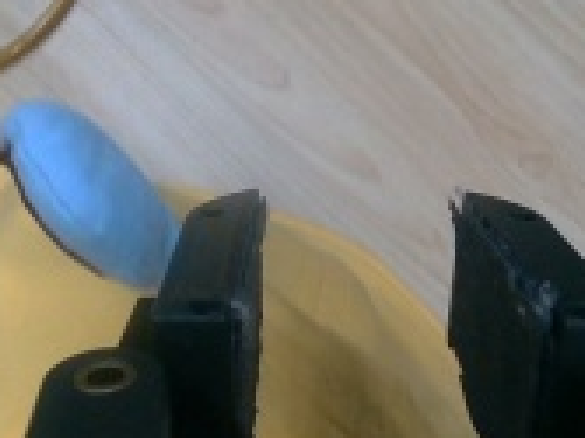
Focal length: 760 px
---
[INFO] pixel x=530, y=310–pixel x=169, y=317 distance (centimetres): 4
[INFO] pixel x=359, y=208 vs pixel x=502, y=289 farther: pixel x=359, y=208
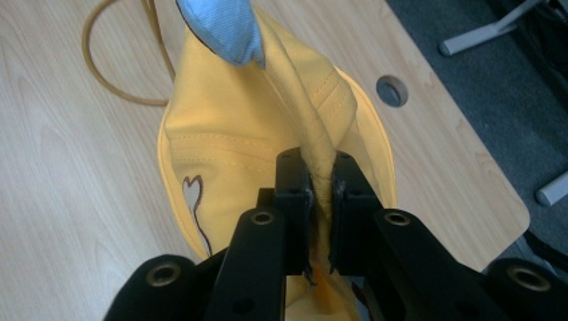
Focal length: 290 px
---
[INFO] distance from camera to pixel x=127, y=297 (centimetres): 5
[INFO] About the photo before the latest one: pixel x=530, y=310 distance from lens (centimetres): 8
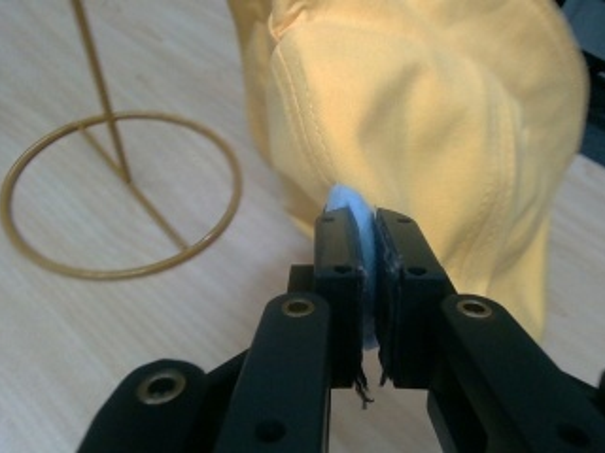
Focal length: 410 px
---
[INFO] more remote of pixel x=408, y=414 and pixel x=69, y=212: pixel x=69, y=212
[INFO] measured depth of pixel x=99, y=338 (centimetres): 24
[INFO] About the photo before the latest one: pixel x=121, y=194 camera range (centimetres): 29
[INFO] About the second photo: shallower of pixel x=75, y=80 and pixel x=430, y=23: pixel x=75, y=80
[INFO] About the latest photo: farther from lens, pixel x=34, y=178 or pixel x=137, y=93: pixel x=137, y=93
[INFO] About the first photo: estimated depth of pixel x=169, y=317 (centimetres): 8
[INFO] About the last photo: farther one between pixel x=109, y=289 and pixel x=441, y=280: pixel x=109, y=289
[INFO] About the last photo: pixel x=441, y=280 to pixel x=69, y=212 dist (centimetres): 28
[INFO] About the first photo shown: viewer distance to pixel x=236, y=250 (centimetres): 9
